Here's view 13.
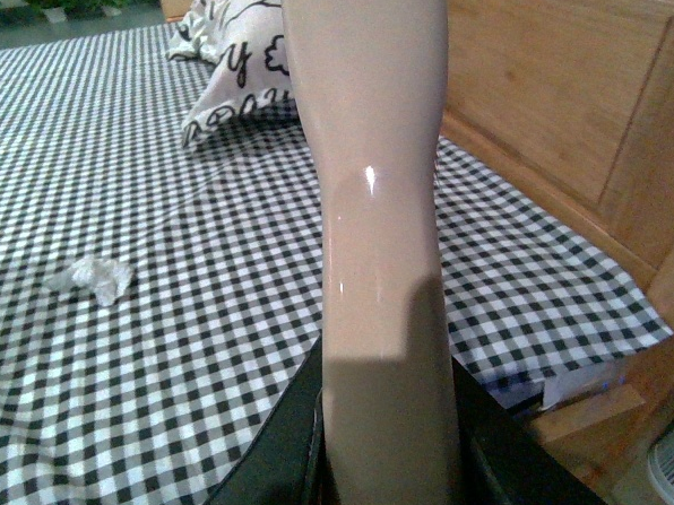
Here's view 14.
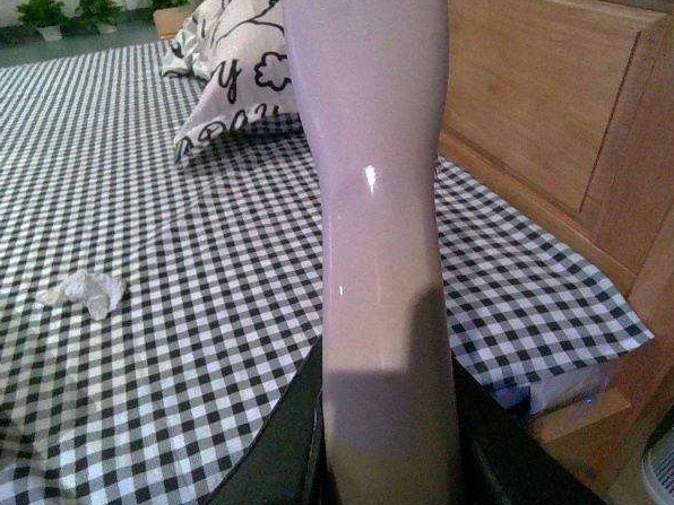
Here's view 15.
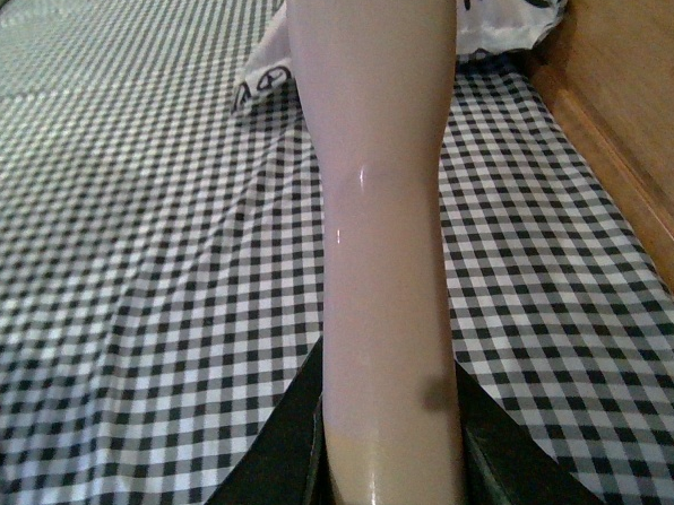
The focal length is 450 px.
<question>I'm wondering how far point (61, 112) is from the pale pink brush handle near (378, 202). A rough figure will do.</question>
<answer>0.77 meters</answer>
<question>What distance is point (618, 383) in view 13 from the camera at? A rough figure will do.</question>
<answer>0.45 meters</answer>
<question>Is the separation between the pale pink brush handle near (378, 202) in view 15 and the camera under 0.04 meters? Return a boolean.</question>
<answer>False</answer>
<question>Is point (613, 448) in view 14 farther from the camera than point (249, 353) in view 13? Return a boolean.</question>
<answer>True</answer>
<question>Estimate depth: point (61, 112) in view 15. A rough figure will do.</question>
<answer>0.68 meters</answer>
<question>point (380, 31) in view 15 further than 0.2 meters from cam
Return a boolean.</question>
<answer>False</answer>
